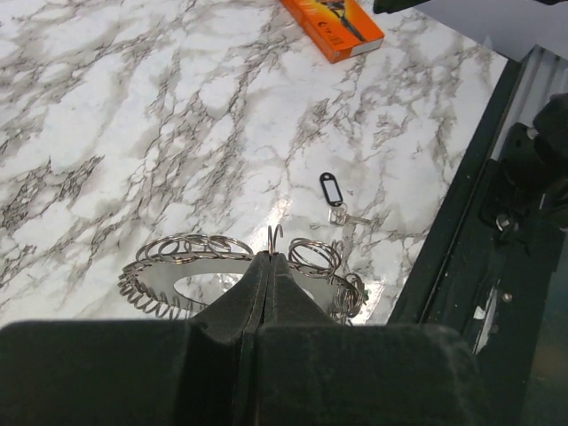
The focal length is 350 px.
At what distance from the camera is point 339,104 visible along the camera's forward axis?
49.7 centimetres

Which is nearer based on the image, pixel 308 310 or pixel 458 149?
pixel 308 310

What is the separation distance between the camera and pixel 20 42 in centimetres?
45.6

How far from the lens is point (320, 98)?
0.50 meters

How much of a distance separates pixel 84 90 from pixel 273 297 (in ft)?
1.53

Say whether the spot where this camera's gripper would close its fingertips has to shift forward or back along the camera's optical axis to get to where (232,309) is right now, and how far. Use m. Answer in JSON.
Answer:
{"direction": "back", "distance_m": 0.063}

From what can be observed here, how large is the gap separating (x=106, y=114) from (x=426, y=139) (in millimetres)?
431

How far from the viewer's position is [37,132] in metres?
0.41

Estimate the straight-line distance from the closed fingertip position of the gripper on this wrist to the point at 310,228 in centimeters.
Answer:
26.2

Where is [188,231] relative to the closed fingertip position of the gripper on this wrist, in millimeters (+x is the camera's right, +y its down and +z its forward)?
(-102, -3, 235)

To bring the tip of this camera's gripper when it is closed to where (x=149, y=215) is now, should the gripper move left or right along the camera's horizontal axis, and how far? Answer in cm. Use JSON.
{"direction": "left", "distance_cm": 14.6}

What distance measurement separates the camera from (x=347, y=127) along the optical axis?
18.98 inches

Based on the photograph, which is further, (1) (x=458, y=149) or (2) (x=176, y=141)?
(1) (x=458, y=149)

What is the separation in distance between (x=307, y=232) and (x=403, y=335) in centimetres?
37.4

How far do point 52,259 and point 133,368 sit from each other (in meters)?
0.39

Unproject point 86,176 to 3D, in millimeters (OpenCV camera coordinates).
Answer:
(-228, -47, 393)

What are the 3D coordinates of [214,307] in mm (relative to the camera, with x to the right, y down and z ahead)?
(-18, 23, 88)

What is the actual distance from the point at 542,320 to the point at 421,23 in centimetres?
51.0

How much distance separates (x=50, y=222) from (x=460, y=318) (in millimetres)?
462

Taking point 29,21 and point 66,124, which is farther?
point 29,21

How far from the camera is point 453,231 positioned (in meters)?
0.44

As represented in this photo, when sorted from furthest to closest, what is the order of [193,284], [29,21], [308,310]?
[29,21] > [193,284] > [308,310]

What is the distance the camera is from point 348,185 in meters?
0.44

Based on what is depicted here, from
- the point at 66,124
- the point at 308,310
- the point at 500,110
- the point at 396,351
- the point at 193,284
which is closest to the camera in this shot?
the point at 396,351

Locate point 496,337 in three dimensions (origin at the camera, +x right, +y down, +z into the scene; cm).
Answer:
(23.6, 13.5, 38.7)

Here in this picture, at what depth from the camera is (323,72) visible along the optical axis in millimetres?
519

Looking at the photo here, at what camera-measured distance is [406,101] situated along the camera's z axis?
20.51 inches
